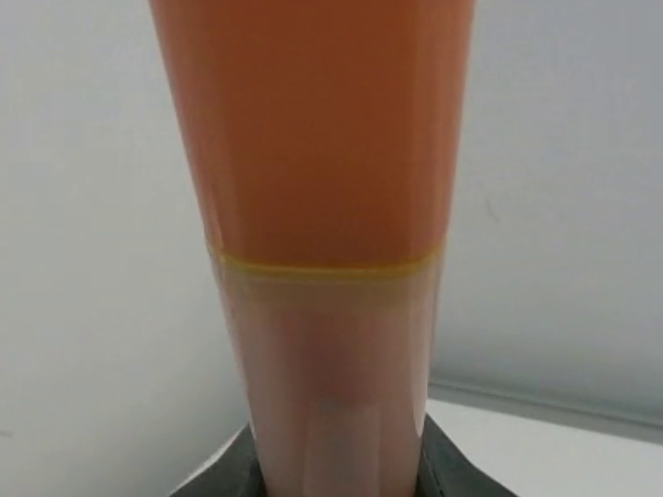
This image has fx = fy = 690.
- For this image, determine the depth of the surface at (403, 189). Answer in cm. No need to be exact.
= 6
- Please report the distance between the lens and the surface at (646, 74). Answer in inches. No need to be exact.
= 22
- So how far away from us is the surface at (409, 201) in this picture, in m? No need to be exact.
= 0.07
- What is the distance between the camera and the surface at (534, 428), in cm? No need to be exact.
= 69
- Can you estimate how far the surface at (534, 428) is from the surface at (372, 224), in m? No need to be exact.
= 0.68
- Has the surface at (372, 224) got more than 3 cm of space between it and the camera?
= Yes
